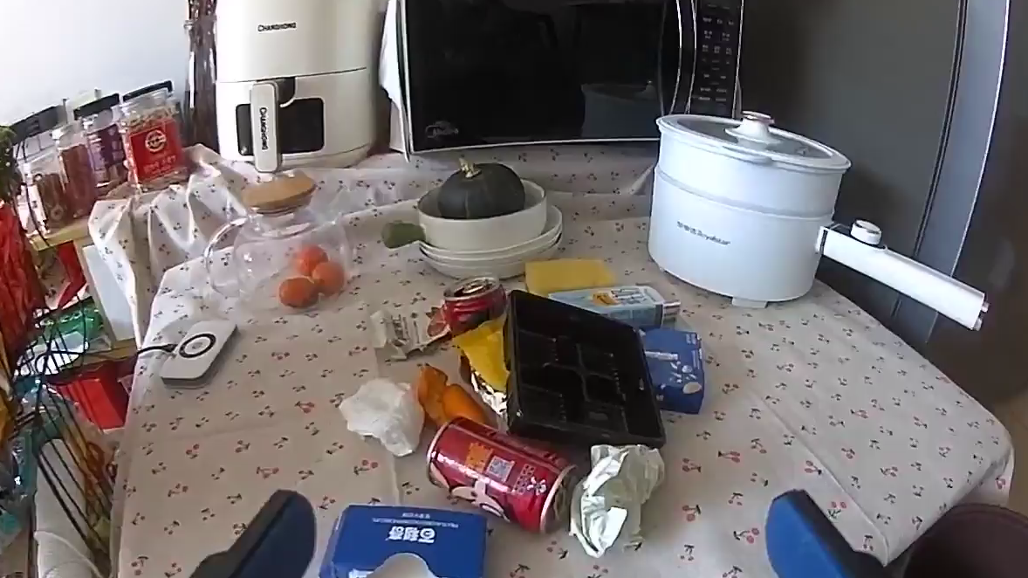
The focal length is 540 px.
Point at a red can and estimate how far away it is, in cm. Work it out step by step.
Pixel: (499, 471)
Edge pixels: (484, 509), (513, 438)
Size in the image = √((513 - 484)² + (509 - 438)²) = 77 px
True size ≈ 4.8 cm
Distance from the camera = focal length · true size / size in the image = 540 · 4.8 / 77 = 33.7 cm
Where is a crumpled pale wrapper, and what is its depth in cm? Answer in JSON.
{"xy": [613, 496], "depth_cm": 29.2}
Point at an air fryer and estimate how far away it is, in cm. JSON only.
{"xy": [297, 68], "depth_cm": 57.1}
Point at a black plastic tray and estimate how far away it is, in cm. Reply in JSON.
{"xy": [580, 369], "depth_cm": 38.4}
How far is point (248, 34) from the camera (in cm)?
53.4
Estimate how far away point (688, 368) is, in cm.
42.7
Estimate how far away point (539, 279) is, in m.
0.54
